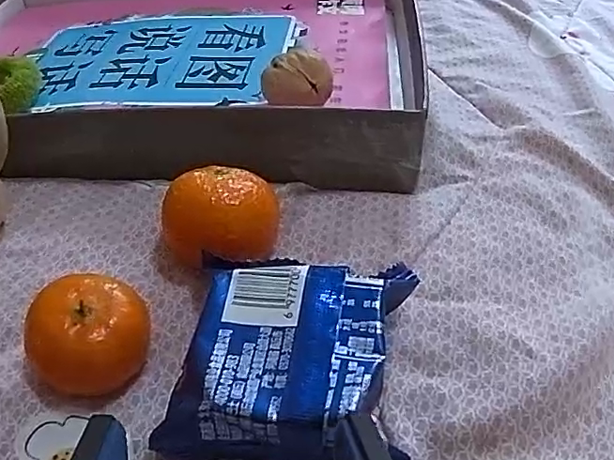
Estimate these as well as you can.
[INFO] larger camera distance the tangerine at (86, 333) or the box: The box.
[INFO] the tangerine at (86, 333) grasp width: 3.9 centimetres.
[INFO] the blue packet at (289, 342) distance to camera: 15.3 centimetres.
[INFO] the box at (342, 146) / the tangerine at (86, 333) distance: 12.2 centimetres.
